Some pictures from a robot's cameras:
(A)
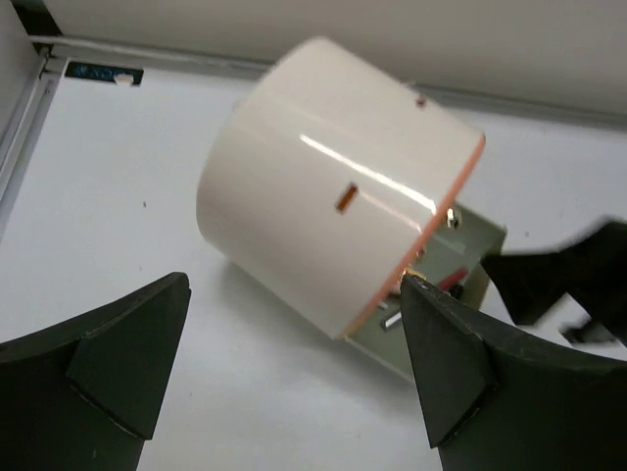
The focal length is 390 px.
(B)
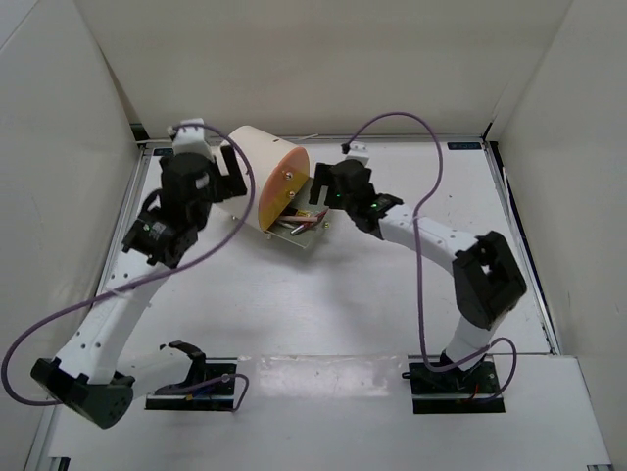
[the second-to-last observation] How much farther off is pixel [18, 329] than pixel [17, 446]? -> 36.7 cm
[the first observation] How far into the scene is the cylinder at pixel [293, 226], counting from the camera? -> 28.2 cm
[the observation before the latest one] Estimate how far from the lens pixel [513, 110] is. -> 65.0 cm
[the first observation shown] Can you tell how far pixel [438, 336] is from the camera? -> 10.5 cm
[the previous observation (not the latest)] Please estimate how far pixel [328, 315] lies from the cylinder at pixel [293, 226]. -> 7.6 cm
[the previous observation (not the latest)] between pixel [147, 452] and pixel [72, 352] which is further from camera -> pixel [147, 452]
